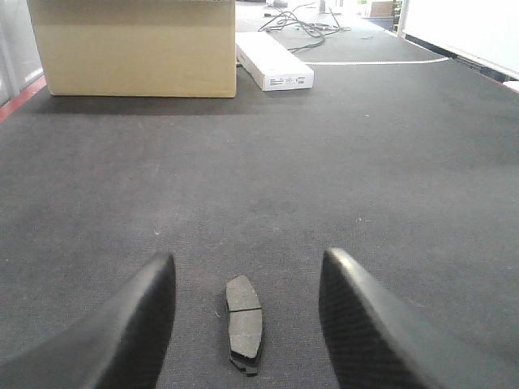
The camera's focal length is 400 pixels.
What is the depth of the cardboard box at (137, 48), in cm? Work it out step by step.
True size ~ 44.5 cm
Edges: (38, 48), (234, 48)
Size in the image = 234 - 38 = 196 px
Distance from the camera = focal length * true size / size in the image = 400 * 44.5 / 196 = 90.8 cm
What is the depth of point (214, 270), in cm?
46.5
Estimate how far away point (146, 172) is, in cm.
66.8
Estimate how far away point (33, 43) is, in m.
1.12
